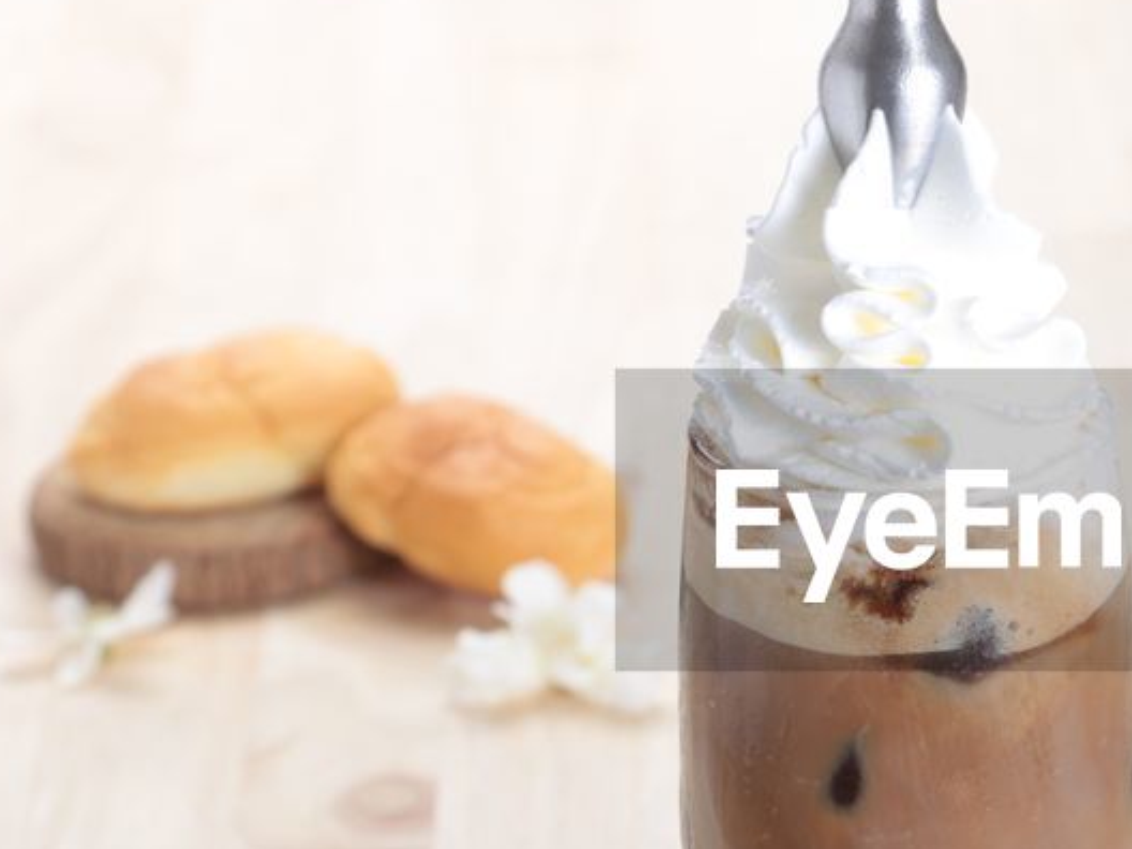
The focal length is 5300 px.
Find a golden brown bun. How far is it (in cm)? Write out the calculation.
Pixel: (226, 421)
Endpoints: (71, 470), (393, 371)
Apparent size = sqrt((393 - 71)^2 + (470 - 371)^2) = 337 px
True size ≈ 7.3 cm
Distance = focal length * true size / apparent size = 5300 * 7.3 / 337 = 114.8 cm
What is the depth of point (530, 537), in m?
1.123
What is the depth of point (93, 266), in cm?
130.0
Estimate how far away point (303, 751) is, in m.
1.077
